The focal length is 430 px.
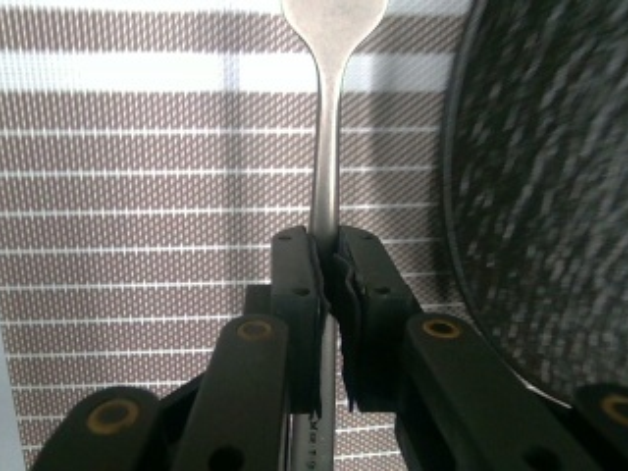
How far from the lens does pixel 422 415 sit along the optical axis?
68 mm

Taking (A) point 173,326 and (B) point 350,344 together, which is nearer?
(B) point 350,344

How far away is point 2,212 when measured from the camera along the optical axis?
13.0 cm

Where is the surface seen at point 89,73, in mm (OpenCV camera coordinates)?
(-68, -49, 123)

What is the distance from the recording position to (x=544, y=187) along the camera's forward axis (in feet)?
0.462

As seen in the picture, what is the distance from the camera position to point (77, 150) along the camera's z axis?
0.129 metres

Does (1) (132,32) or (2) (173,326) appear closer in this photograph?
(1) (132,32)

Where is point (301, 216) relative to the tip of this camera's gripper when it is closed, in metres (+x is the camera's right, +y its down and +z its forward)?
(-0.005, -0.013, 0.033)

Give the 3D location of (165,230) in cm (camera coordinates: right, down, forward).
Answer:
(-5.0, -0.2, 14.0)

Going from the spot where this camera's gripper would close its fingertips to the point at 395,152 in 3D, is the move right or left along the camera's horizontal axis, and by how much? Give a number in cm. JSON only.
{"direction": "right", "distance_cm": 2.6}

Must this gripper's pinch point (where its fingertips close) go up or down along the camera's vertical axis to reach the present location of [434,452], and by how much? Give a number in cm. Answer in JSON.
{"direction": "down", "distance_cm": 2.6}

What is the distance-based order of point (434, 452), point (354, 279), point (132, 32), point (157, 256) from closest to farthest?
point (434, 452), point (354, 279), point (132, 32), point (157, 256)

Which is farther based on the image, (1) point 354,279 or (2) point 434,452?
(1) point 354,279

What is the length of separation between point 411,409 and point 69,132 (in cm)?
12.3

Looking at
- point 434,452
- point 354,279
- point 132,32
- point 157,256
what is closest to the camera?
point 434,452

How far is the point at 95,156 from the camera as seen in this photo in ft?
0.427

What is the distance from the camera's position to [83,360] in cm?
14.9

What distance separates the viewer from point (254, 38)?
0.128 m

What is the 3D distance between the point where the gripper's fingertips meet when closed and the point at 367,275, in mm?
32

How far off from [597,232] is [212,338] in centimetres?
13.9

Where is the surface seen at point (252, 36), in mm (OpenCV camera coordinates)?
(-19, -60, 128)

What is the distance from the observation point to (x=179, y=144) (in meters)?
0.133

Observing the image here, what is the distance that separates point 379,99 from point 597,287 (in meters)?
0.102

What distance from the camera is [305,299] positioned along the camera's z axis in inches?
2.95

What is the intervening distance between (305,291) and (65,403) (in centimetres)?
13.0

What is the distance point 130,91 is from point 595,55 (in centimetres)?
13.9
